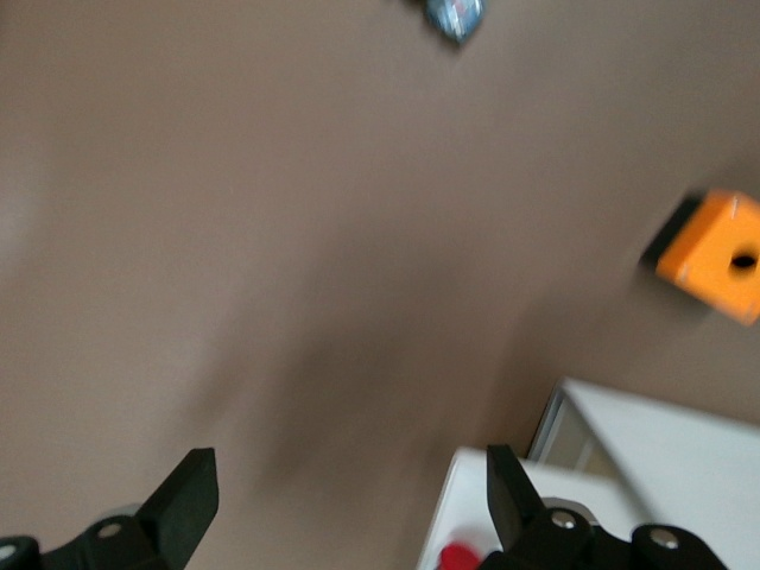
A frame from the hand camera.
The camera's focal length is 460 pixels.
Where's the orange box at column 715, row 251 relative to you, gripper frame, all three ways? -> 10.9 inches to the right / 2.5 inches up / 8.0 inches forward.
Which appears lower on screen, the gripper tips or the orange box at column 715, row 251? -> The gripper tips.
